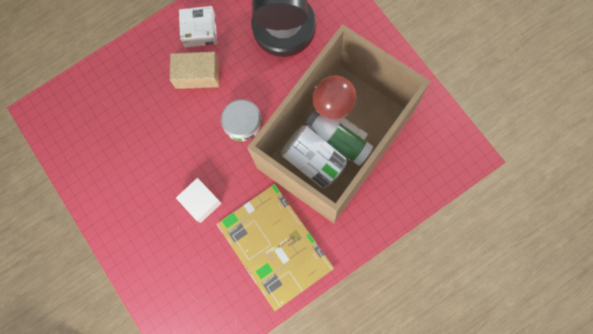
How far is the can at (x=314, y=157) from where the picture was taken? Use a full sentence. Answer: The range from the camera to the can at (x=314, y=157) is 1.030 metres.
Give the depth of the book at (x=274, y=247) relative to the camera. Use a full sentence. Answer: In camera coordinates, the book at (x=274, y=247) has a depth of 1.123 metres.
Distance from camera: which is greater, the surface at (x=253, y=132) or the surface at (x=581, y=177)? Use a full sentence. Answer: Of the surface at (x=253, y=132) and the surface at (x=581, y=177), the more remote from the camera is the surface at (x=581, y=177).
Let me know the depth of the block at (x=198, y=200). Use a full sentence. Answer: The camera sees the block at (x=198, y=200) at a depth of 1.124 metres.
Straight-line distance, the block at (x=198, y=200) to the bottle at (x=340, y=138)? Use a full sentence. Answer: As the crow flies, the block at (x=198, y=200) to the bottle at (x=340, y=138) is 0.316 metres.
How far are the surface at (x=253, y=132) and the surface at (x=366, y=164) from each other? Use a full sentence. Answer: Taking depth into account, the surface at (x=253, y=132) and the surface at (x=366, y=164) are 0.281 metres apart.
